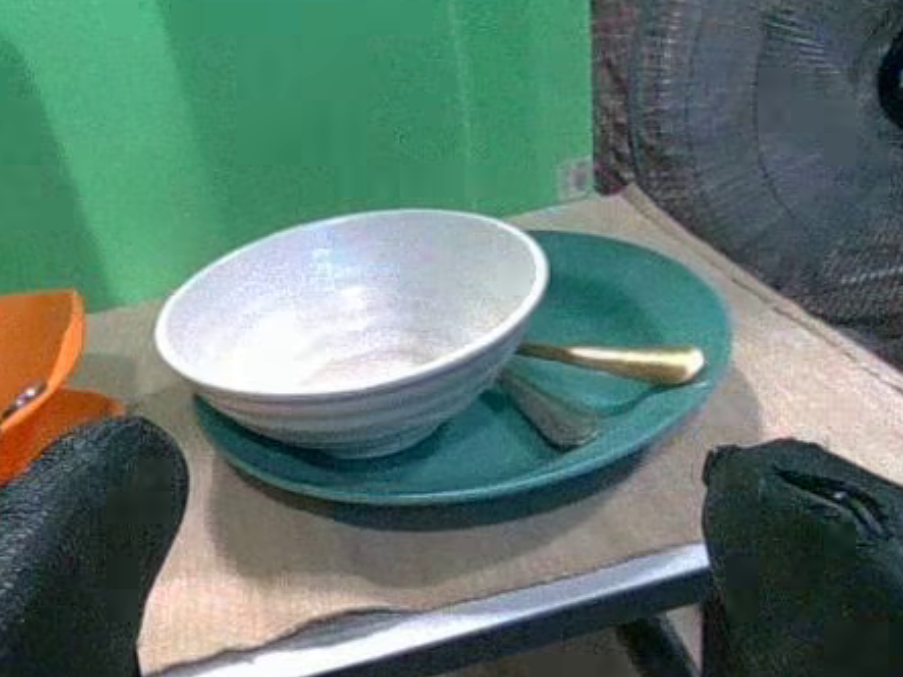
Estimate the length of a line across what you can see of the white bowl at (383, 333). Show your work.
True span ≈ 13.7 cm
Opposite edges: (155, 333), (522, 333)
Span in pixels = 522 - 155 = 367 px
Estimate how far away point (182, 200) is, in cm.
49.6
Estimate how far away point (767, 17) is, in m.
0.604
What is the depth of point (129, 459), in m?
0.086
